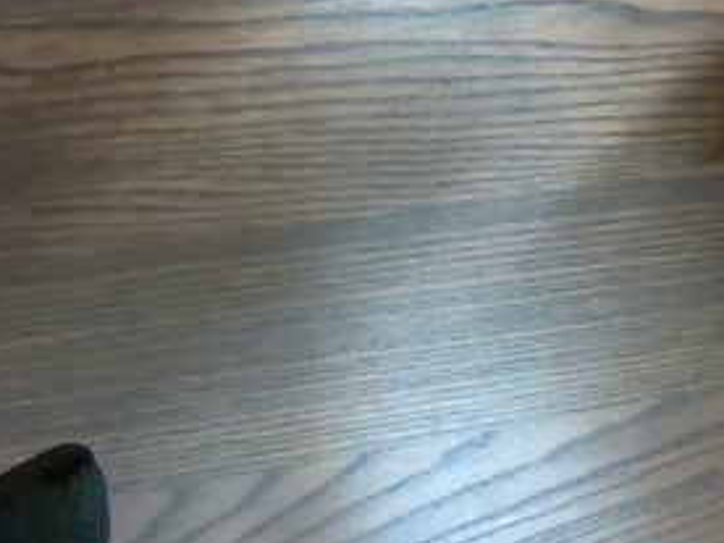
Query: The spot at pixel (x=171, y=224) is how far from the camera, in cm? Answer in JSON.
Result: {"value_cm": 29.3}
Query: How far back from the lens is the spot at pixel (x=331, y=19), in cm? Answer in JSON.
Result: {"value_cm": 27.2}
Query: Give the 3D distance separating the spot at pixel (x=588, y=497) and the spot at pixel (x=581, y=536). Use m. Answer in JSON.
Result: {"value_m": 0.019}
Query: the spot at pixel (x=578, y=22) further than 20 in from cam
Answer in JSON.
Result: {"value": false}
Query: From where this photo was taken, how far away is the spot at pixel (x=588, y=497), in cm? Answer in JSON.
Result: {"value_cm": 34.4}
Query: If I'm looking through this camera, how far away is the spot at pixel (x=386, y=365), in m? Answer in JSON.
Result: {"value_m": 0.317}
